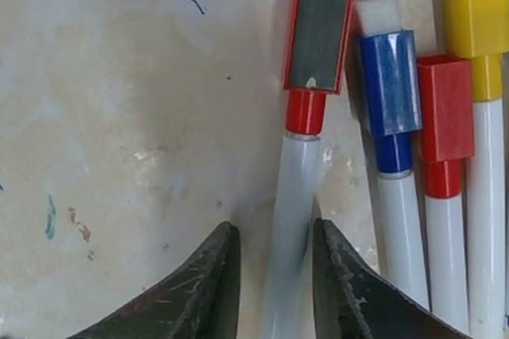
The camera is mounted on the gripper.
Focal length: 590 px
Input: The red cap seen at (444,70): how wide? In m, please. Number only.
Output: 0.011
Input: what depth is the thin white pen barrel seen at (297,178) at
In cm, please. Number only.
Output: 14.1
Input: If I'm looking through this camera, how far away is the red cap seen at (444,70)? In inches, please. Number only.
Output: 5.2
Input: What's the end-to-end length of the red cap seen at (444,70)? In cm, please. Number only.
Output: 3.5
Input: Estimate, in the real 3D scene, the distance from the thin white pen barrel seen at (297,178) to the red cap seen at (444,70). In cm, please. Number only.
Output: 4.2
